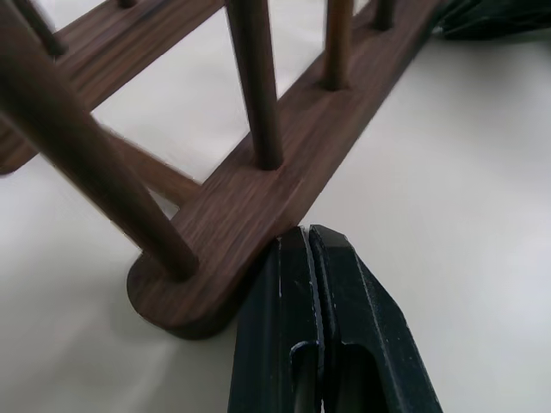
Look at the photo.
Input: For the surface at (326, 257) and the surface at (369, 23), which is farther from the camera? Reply in plain English.
Output: Measured from the camera, the farther of the surface at (326, 257) and the surface at (369, 23) is the surface at (369, 23).
Input: Estimate the distance from the camera to the surface at (311, 262). Reply in plain English.
Output: Relative to the camera, the surface at (311, 262) sits at a depth of 0.074 m.
Input: Distance of the surface at (292, 224) from camera < 0.16 m?
Output: yes
Input: distance camera the surface at (115, 321)
Reply in plain English.
Output: Relative to the camera, the surface at (115, 321) sits at a depth of 0.088 m.
